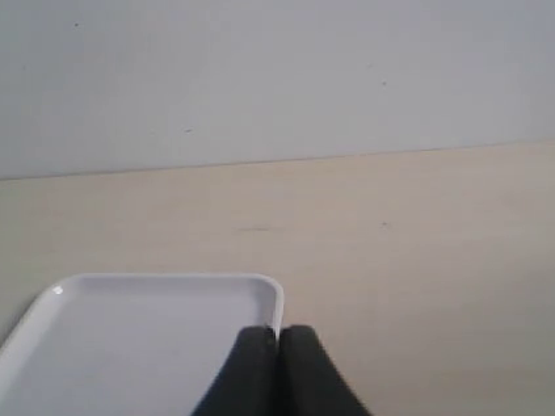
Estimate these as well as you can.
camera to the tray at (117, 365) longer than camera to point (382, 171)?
No.
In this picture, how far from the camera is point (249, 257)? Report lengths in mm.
The camera is 550 millimeters from point (249, 257).
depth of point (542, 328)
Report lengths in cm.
44.8 centimeters.
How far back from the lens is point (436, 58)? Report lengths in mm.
Maybe 644 millimeters.
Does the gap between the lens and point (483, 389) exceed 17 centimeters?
Yes.
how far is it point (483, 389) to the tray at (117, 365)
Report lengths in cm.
About 24.1 centimeters.
